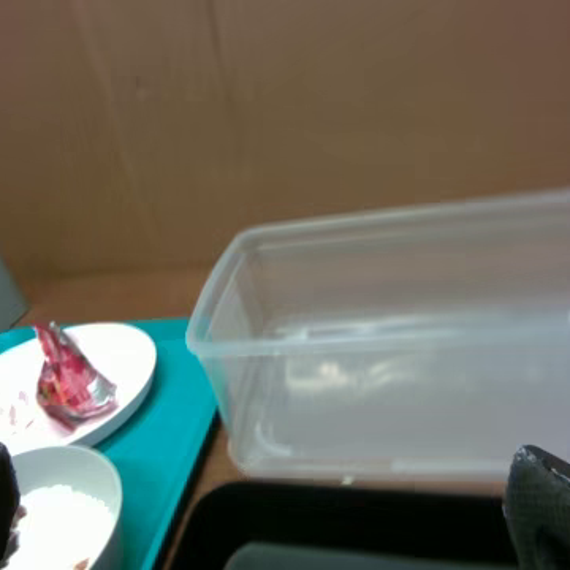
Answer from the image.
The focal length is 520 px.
Would turning the camera right swing it toward or away from the white plate at pixel 116,345?

Away from.

With the camera turning leftward, would whatever is at the centre of the current view leave the shot later or earlier than the teal tray at pixel 152,450?

Earlier.

If you stood where the camera is, facing the same way, which way, left or right, would you turn your head to look straight at the white plate at pixel 116,345?

Left.

